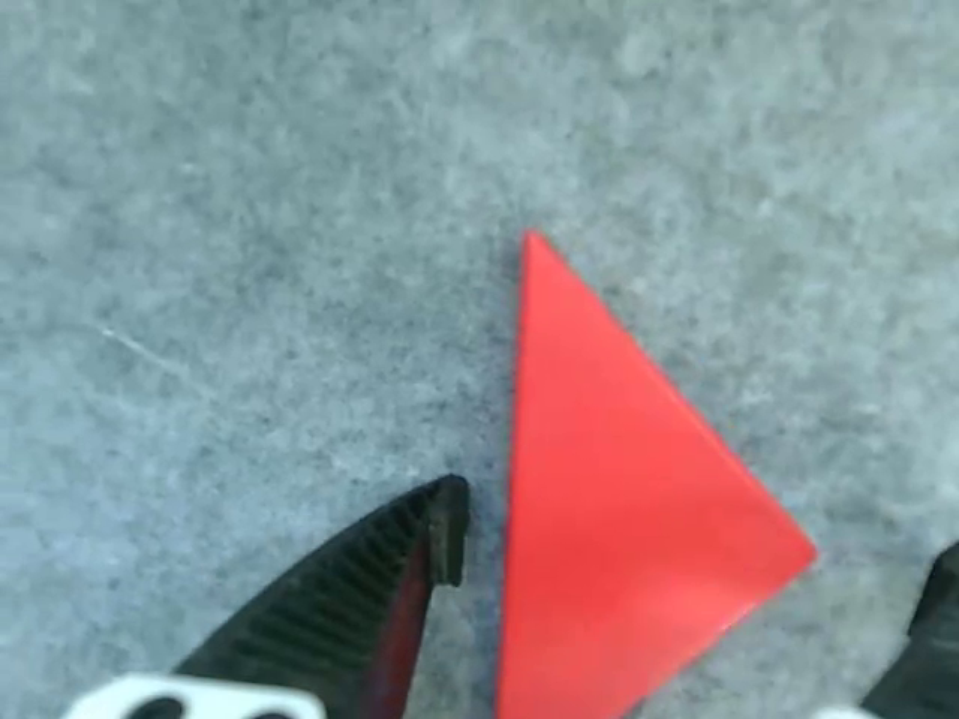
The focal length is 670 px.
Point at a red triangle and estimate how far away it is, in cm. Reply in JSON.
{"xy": [648, 539], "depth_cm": 10.5}
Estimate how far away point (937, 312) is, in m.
0.109
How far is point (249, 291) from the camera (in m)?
0.116
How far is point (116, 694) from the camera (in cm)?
7.1
